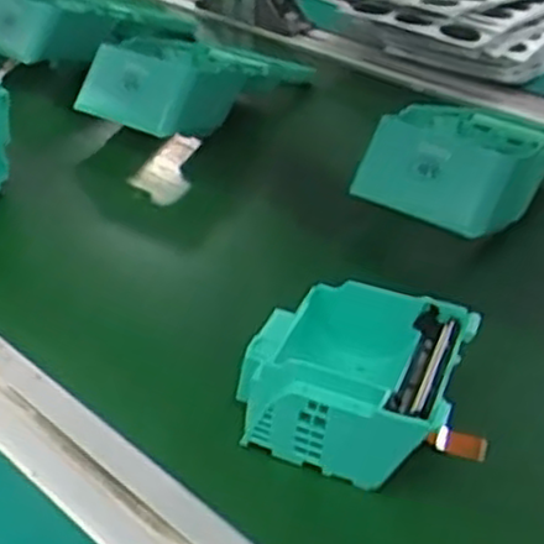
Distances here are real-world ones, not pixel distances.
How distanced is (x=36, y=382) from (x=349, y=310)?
0.133 m

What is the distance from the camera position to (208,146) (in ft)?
1.900

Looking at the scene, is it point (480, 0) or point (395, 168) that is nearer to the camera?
point (395, 168)

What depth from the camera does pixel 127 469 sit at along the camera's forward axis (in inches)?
12.89

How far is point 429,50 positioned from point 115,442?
1.472 ft

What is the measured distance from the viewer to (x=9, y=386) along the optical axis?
359mm

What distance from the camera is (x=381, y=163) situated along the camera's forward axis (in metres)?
0.471

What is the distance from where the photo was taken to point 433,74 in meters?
0.695

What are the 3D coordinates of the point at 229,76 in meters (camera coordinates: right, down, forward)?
(-0.027, -0.126, 0.564)

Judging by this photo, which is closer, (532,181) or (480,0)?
(532,181)

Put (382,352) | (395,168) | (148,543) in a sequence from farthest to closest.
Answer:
(395,168), (382,352), (148,543)

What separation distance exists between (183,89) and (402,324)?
0.832 feet

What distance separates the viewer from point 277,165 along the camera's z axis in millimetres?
544

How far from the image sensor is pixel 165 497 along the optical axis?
0.317 meters

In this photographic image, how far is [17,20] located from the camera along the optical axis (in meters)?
0.638

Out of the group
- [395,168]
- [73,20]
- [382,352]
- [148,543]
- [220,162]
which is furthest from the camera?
[73,20]

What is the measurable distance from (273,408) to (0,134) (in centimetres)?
26.1

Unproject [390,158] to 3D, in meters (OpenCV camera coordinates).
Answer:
(0.063, -0.060, 0.471)

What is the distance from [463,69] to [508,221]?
0.225 meters

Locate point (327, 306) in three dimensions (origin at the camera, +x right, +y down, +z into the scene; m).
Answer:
(0.023, 0.014, 0.375)

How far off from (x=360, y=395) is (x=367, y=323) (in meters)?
0.061

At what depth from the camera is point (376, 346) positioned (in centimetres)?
37.5

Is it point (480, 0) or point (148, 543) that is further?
point (480, 0)
